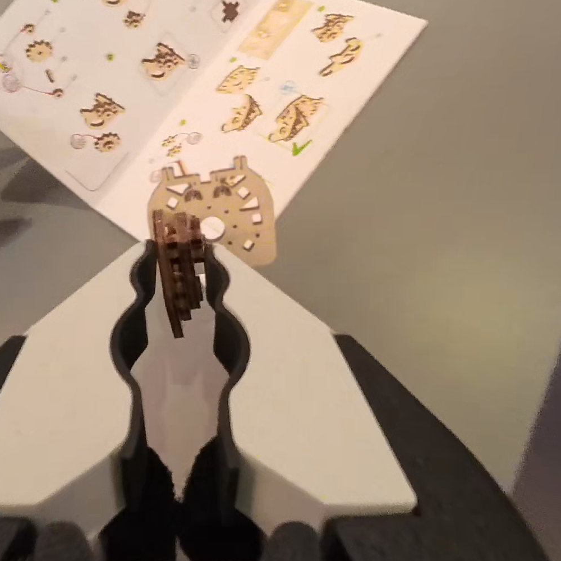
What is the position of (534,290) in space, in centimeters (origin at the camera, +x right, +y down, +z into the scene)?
(8.8, 0.5, 18.8)

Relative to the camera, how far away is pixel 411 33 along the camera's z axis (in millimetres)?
238

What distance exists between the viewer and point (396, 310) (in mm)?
192

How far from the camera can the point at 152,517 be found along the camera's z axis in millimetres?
172

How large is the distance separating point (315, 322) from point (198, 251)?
5.6cm

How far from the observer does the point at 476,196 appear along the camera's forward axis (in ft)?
0.67

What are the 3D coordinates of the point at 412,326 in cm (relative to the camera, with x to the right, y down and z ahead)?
(4.8, 1.8, 18.8)

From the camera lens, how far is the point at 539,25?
0.23 meters

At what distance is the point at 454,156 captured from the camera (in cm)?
21.3

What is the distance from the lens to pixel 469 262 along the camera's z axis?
195 mm

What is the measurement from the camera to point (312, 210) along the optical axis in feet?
0.70

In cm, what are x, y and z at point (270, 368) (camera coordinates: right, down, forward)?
(-0.3, 1.7, 8.8)

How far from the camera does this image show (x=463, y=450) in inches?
3.06
